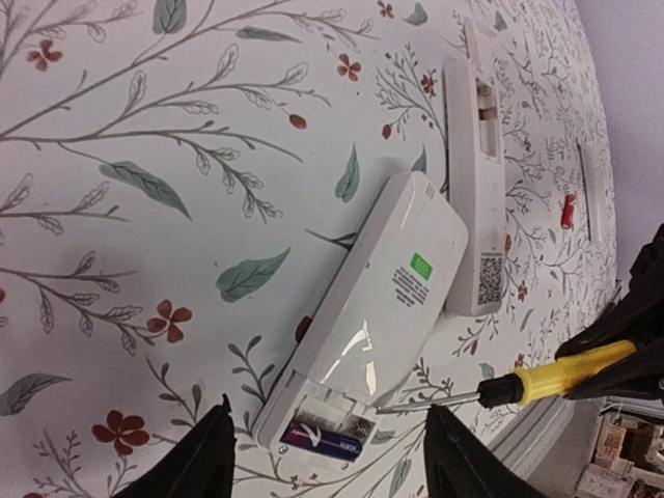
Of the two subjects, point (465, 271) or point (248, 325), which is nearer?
point (248, 325)

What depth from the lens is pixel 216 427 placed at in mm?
79

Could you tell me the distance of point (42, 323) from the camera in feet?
0.279

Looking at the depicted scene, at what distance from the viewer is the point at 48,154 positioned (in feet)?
0.280

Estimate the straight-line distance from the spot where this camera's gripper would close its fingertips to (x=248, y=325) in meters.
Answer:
0.050

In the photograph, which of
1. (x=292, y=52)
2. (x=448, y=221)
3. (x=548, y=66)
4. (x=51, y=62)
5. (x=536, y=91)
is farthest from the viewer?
(x=548, y=66)

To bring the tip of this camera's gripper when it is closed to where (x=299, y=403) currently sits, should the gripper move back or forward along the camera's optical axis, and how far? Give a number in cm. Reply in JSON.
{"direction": "forward", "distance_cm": 3.1}

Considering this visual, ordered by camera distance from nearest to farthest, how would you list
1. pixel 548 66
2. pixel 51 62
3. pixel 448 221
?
pixel 51 62, pixel 448 221, pixel 548 66

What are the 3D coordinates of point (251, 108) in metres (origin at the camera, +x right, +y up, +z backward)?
(-0.029, 0.052, -0.126)

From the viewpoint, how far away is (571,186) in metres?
0.333

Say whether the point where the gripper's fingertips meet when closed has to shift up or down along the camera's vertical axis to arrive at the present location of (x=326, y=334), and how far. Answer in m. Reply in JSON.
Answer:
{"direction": "up", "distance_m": 0.019}

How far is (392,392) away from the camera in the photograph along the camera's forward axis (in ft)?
0.484

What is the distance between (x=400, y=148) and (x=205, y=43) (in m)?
0.104

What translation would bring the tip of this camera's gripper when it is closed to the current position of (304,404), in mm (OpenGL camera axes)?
(-10, -12, -37)

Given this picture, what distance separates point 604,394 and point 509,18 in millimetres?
323

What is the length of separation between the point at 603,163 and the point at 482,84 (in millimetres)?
448

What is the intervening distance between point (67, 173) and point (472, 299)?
0.187m

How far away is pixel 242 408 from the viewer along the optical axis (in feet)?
0.410

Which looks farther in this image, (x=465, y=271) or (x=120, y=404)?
(x=465, y=271)

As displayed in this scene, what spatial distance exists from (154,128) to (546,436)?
1.550 ft

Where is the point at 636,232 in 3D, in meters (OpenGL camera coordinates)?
(0.597, 0.022, -0.507)

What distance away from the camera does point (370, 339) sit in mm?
138

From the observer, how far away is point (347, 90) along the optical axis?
0.497ft

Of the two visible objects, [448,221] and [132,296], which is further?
[448,221]

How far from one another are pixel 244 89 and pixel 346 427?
0.481ft

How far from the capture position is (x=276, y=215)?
133 millimetres

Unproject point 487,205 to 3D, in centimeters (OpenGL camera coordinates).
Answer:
(8.7, 2.1, -18.0)
